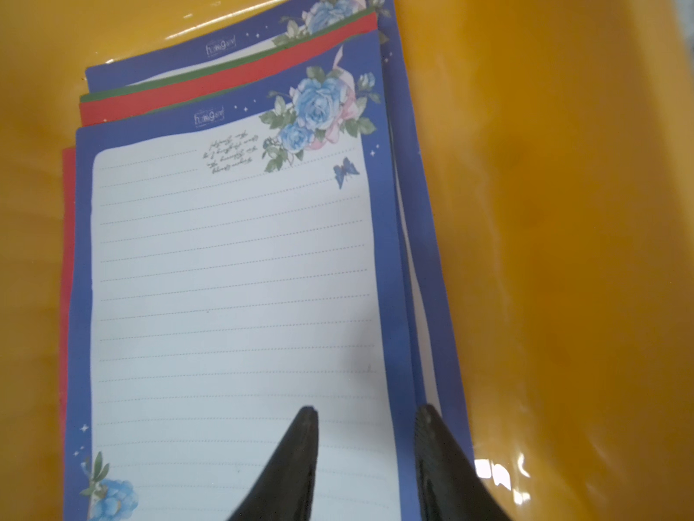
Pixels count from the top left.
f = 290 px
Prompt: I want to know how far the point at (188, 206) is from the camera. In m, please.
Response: Roughly 0.139 meters.

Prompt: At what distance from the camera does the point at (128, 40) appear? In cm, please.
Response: Estimated at 14.9 centimeters.

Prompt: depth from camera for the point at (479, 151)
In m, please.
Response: 0.115 meters or so.

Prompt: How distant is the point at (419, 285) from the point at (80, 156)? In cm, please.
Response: Estimated: 18.0 centimeters.

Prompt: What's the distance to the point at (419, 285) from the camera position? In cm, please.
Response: It's roughly 11.4 centimeters from the lens.

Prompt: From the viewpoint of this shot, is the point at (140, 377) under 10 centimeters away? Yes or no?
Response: no

